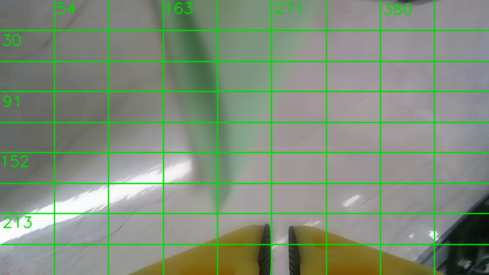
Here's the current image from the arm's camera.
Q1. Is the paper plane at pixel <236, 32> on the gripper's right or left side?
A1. left

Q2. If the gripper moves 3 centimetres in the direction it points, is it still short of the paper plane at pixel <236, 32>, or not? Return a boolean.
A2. true

